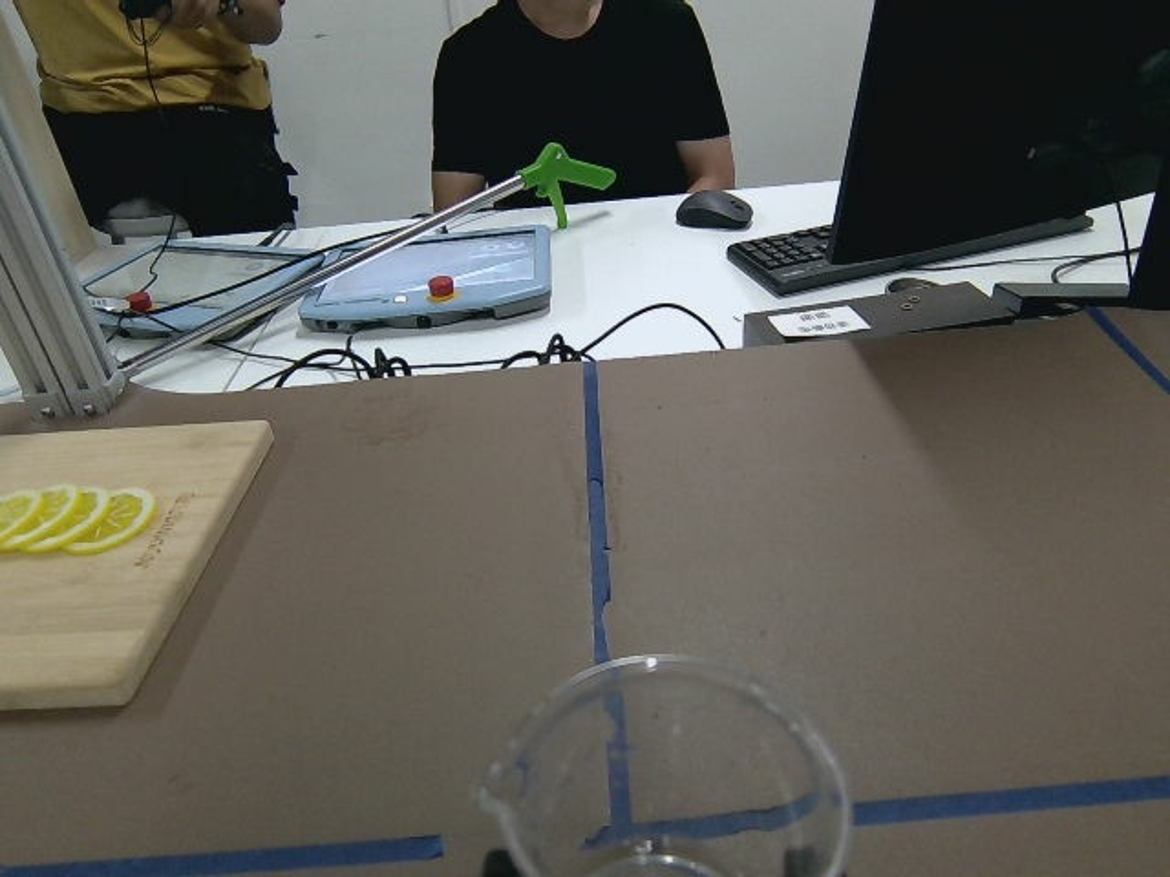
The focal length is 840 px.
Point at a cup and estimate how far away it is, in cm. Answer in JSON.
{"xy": [664, 766], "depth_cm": 34.5}
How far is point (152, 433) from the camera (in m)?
0.60
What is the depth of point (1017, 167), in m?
0.71
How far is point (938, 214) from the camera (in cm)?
71.0
